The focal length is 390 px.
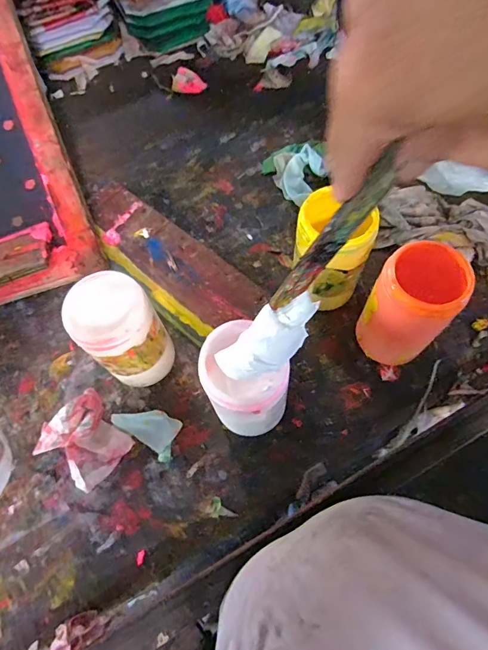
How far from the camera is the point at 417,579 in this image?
11.20 inches

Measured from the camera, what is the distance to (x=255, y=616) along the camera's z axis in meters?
0.352

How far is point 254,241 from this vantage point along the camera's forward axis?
65.6 cm

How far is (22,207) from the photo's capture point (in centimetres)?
64.7

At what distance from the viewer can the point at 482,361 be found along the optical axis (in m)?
0.558

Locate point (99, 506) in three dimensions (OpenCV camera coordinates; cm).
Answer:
(-18.2, 22.9, 49.7)

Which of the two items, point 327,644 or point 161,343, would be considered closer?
point 327,644

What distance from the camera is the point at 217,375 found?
15.58 inches

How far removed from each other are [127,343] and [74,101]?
695mm

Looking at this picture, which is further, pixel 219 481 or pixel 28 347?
pixel 28 347

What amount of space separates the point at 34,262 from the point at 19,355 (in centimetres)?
15.0

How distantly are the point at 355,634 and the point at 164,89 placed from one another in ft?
3.133

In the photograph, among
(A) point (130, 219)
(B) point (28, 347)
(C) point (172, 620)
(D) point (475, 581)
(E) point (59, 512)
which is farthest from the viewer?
(A) point (130, 219)

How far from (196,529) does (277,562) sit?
0.449 feet

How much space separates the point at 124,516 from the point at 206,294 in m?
0.316

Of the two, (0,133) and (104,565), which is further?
(0,133)

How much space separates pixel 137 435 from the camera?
524 millimetres

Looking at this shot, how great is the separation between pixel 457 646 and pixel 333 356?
1.174 ft

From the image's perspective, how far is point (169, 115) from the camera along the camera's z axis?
0.802 metres

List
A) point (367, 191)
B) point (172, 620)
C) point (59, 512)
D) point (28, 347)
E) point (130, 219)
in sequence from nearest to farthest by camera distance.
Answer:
point (367, 191) < point (172, 620) < point (59, 512) < point (28, 347) < point (130, 219)

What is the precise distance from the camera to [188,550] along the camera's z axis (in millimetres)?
474

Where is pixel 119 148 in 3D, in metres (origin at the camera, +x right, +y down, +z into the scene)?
(-0.246, -0.348, 0.775)

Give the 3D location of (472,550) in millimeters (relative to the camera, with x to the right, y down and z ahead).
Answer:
(169, 167, 292)
